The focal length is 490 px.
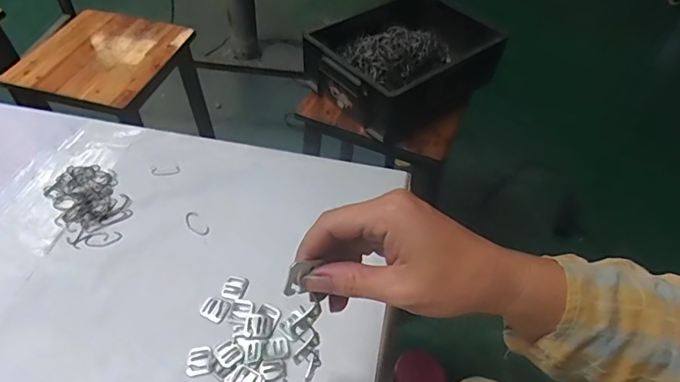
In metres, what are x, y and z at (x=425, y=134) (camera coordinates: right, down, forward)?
(0.155, -0.103, 0.882)

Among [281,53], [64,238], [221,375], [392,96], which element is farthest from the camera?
[281,53]

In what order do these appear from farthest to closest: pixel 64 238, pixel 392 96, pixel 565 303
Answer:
1. pixel 392 96
2. pixel 64 238
3. pixel 565 303

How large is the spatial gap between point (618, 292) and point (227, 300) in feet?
1.167

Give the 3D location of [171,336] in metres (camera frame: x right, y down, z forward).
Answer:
(-0.163, 0.140, 0.476)

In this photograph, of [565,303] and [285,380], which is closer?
[565,303]

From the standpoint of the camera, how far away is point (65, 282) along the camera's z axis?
1.657 ft

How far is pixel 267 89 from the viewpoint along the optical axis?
1.859 meters

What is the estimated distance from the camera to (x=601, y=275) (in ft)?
0.960

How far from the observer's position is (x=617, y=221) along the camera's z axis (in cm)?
186.7

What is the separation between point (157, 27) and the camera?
1085 mm

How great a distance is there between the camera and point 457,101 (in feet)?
3.051

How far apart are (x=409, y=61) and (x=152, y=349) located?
0.653 m

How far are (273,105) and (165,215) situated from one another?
4.522 feet

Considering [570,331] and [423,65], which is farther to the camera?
[423,65]

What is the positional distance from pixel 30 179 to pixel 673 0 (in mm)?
2756

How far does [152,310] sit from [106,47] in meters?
0.762

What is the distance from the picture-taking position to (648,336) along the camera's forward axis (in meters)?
0.290

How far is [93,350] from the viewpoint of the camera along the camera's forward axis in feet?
1.519

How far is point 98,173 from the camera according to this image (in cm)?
60.6

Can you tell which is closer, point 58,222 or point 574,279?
point 574,279

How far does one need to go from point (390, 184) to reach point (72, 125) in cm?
43.8

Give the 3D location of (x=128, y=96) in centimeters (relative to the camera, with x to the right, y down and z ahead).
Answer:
(-41.6, -18.7, 96.5)
